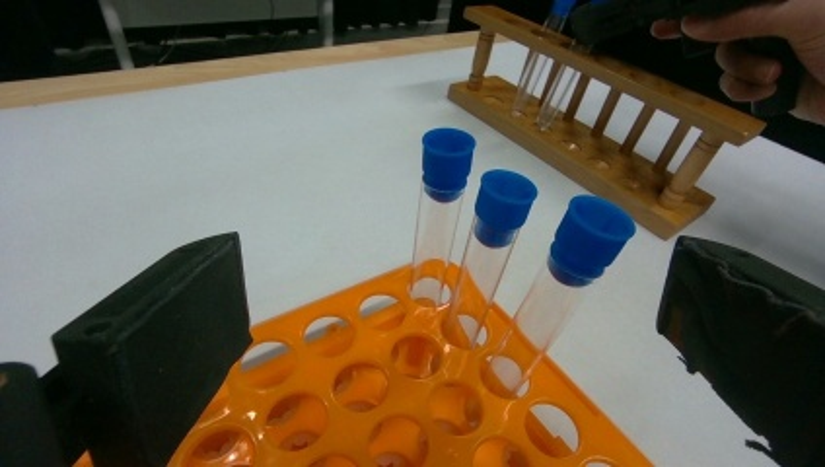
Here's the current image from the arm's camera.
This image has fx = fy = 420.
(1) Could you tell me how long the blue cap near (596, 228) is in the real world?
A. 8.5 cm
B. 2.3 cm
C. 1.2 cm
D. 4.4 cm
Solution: B.
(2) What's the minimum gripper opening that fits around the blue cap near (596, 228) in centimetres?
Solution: 1.4 cm
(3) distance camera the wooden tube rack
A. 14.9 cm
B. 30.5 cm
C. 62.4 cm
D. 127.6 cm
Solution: B.
